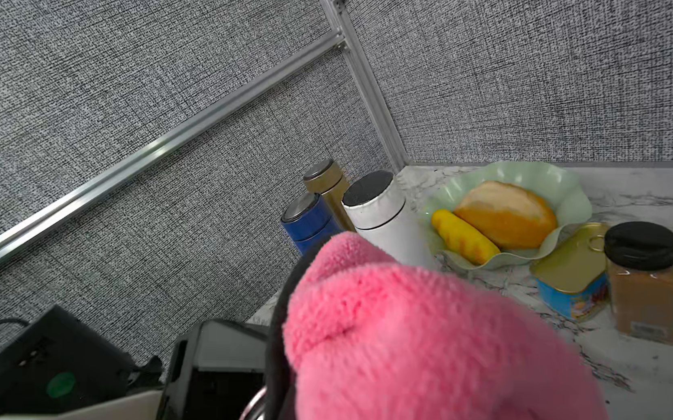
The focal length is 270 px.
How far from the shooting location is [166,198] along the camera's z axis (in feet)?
1.83

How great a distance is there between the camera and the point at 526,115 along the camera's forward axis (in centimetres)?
51.8

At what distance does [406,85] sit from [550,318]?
1.854 ft

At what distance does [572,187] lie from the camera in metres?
0.37

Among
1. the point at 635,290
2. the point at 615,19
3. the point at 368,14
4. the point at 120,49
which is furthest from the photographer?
the point at 368,14

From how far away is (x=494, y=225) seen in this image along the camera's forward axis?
38.5cm

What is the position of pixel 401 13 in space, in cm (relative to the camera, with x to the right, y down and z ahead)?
(14.3, -40.1, 58.3)

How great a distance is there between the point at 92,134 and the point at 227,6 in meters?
0.35

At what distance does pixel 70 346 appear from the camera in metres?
0.16

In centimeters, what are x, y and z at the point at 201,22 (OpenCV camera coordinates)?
(-27.5, -35.8, 54.5)

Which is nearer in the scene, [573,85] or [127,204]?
[573,85]

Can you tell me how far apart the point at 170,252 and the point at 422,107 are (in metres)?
0.67

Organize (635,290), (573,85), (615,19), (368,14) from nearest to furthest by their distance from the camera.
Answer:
(635,290) < (615,19) < (573,85) < (368,14)

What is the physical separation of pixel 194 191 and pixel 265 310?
286 millimetres

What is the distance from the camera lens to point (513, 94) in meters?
0.52

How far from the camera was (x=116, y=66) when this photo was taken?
48.8cm

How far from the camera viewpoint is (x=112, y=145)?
0.50 meters

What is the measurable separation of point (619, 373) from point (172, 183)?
0.70m

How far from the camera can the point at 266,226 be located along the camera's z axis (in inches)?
26.46

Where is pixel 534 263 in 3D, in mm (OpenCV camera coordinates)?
(228, 57, 315)

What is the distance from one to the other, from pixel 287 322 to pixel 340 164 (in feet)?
2.29

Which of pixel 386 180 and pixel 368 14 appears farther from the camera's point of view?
pixel 368 14

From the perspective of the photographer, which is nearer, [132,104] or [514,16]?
[514,16]
